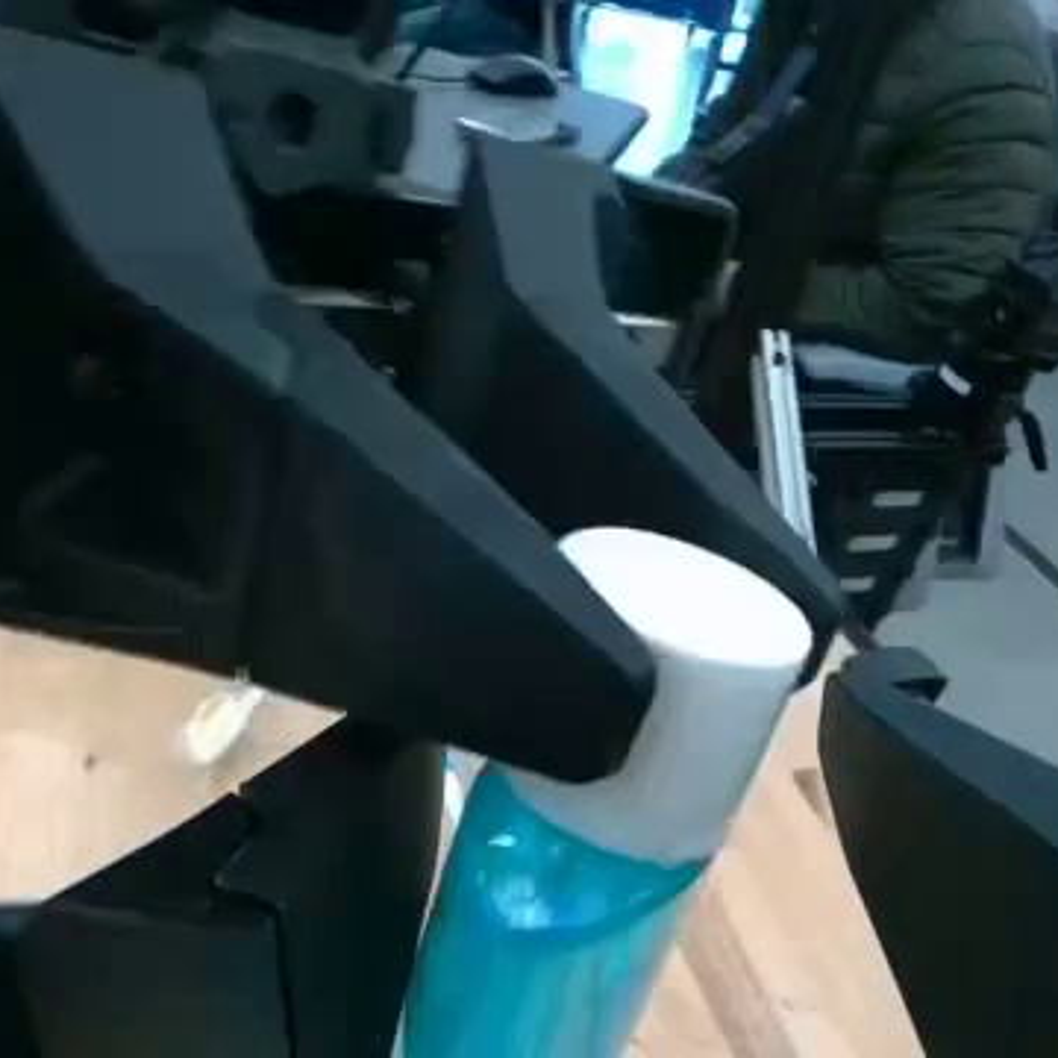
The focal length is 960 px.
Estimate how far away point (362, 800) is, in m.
0.075
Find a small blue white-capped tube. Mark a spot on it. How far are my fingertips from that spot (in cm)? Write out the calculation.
Where the fingertips would meet: pixel (630, 705), depth ≈ 11.0 cm
Small blue white-capped tube: pixel (577, 862), depth ≈ 7.9 cm
Forward = object depth − fingertip depth = 7.9 − 11.0 = -3.1 cm
Right of the fingertips ≈ -0.7 cm
Down from the fingertips ≈ 0.8 cm
Total distance = √(forward² + right² + down²) = √((-3.1)² + (-0.7)² + 0.8²) = 3.3 cm
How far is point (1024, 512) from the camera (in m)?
2.317
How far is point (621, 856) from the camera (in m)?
0.078
